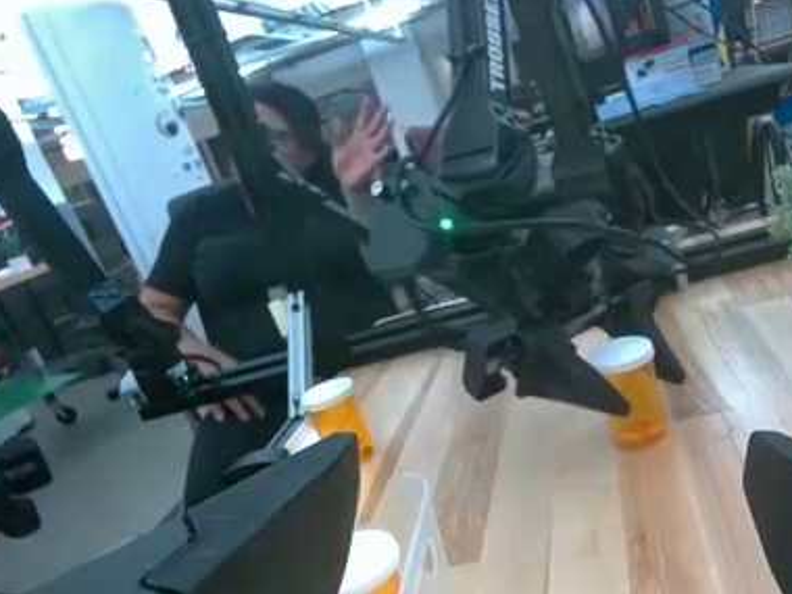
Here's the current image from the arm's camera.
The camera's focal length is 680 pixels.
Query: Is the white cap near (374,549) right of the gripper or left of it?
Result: Going by the photo, left.
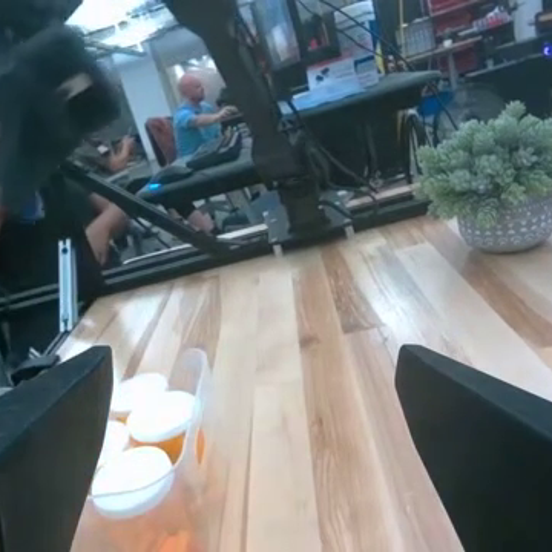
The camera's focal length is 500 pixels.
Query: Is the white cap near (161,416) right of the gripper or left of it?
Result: Going by the photo, left.
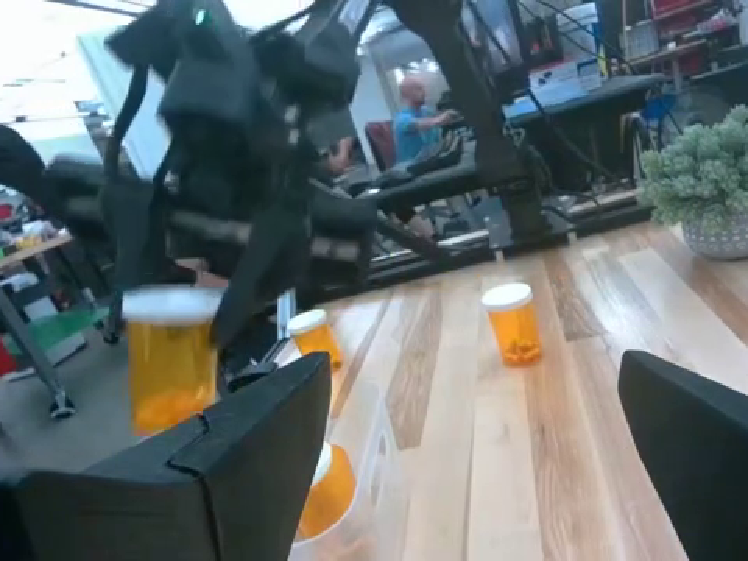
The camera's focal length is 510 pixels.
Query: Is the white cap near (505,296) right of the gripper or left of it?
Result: Going by the photo, right.
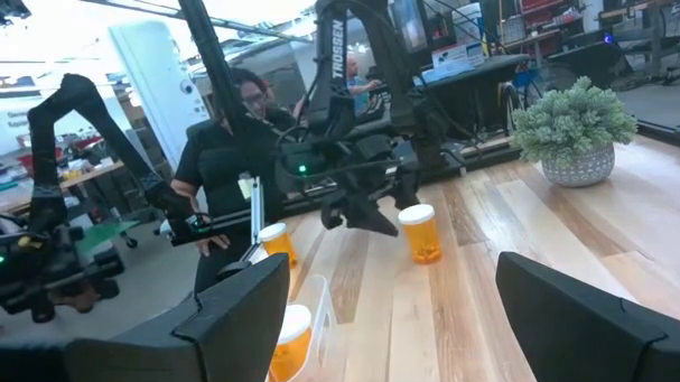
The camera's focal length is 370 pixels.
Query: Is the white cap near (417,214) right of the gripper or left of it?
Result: Going by the photo, right.
